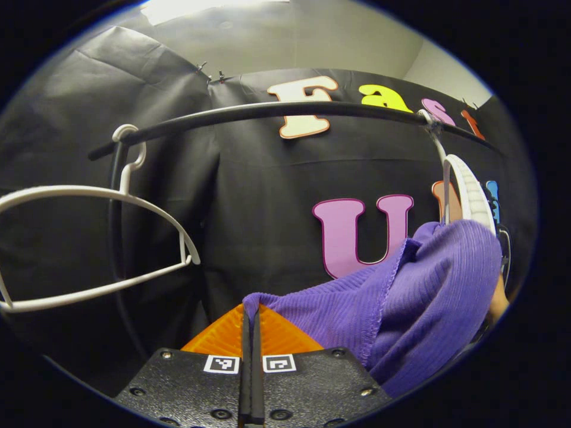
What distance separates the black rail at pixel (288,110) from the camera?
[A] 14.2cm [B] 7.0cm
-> [A]
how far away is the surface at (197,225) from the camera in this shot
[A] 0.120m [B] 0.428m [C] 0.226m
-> [B]
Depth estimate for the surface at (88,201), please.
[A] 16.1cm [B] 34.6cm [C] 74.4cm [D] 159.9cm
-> [A]
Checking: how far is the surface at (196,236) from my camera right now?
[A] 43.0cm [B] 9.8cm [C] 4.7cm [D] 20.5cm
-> [A]
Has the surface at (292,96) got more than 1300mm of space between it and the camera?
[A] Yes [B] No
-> [B]
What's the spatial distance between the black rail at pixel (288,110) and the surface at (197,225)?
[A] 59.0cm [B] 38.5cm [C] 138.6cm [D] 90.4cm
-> [B]
